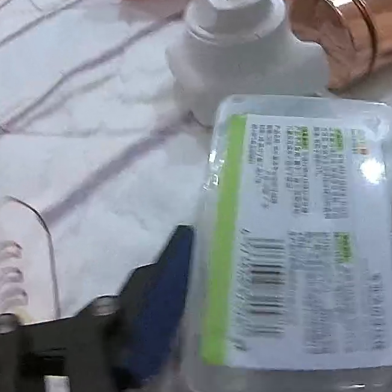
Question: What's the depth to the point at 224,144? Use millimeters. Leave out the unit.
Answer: 104

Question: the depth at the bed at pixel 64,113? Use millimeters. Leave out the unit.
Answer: 160

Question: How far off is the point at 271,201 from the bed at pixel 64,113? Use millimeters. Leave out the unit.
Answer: 111

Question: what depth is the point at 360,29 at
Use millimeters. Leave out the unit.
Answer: 120

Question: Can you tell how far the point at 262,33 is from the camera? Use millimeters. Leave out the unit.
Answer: 115

